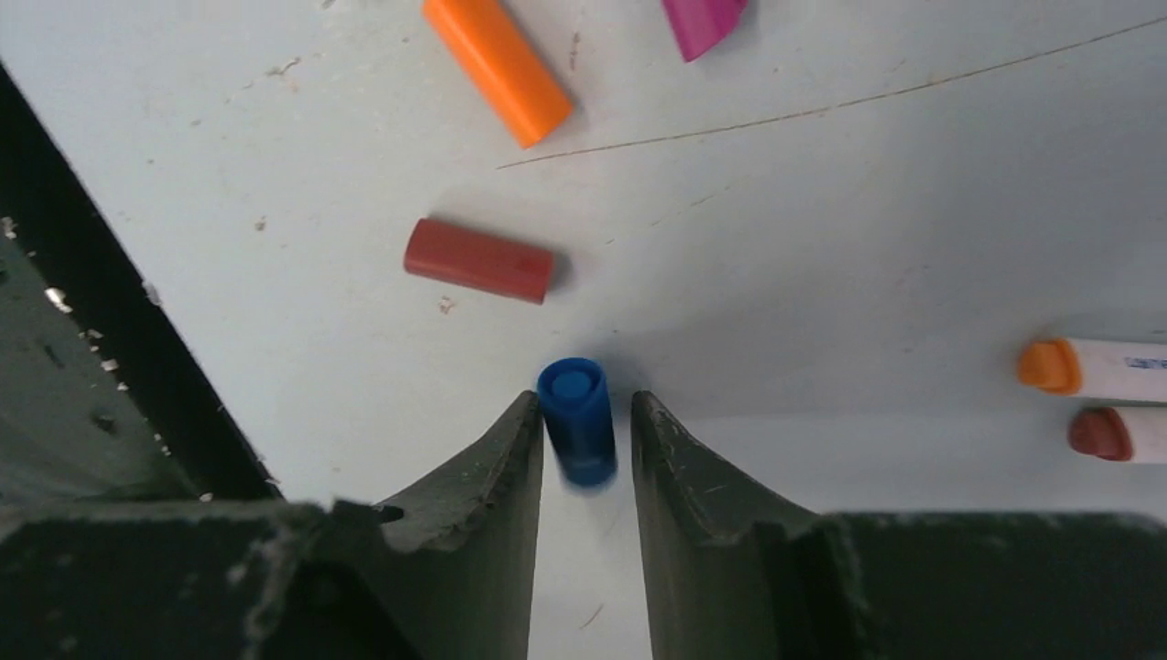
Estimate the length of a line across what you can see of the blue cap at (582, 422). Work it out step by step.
Real span ≈ 1.4 cm
Edges: (548, 429), (612, 417)
Apparent span = sqrt((612 - 548)^2 + (429 - 417)^2) = 65 px
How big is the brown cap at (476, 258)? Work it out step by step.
Real span ≈ 3.1 cm
Edges: (409, 242), (553, 278)
Apparent span = sqrt((553 - 409)^2 + (278 - 242)^2) = 148 px
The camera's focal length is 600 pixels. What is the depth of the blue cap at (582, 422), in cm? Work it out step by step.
Depth = focal length * real span / apparent span = 600 * 1.4 / 65 = 12.9 cm
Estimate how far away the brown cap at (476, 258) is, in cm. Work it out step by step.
Depth = focal length * real span / apparent span = 600 * 3.1 / 148 = 12.6 cm
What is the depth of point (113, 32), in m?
0.114
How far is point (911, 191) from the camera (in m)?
0.120
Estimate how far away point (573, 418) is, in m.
0.128
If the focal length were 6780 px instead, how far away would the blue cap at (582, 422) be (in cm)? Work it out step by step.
Depth = focal length * real span / apparent span = 6780 * 1.4 / 65 = 146.0 cm
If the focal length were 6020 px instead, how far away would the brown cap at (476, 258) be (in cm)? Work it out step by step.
Depth = focal length * real span / apparent span = 6020 * 3.1 / 148 = 126.1 cm
